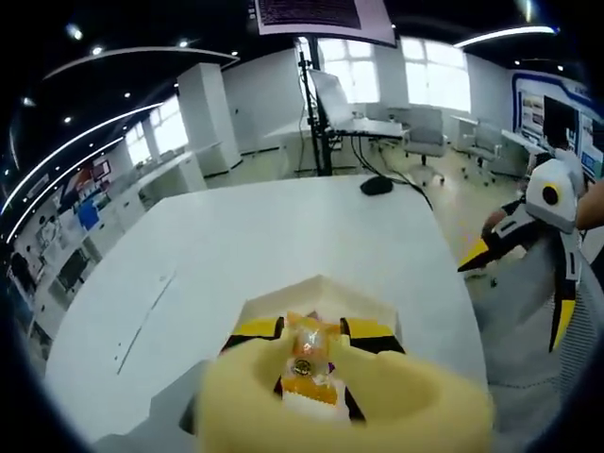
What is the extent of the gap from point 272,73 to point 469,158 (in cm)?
446.7

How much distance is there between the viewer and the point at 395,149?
126.15 inches

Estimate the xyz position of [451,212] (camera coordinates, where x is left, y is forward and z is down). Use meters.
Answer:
(-1.369, 1.581, -0.166)

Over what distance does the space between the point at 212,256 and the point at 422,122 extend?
2706 millimetres

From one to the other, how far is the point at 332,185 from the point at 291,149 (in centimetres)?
168.3

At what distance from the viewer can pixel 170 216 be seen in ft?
2.10

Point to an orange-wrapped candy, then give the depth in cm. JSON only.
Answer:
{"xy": [309, 362], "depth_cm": 11.0}

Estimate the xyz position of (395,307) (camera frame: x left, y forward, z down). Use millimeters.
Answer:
(-118, 243, 106)

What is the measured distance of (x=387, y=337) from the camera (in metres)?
0.08

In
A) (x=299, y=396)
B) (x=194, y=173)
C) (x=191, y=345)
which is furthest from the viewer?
(x=194, y=173)

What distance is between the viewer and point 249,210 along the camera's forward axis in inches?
21.26

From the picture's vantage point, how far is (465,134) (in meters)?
2.64

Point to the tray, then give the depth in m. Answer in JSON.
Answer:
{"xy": [274, 303], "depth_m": 0.263}

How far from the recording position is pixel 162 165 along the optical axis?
2.79 metres

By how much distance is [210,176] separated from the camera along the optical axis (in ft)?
12.63

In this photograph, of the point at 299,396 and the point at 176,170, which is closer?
the point at 299,396

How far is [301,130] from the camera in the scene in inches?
70.54

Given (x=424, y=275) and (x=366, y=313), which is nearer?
(x=366, y=313)

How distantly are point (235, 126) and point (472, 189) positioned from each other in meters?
4.95
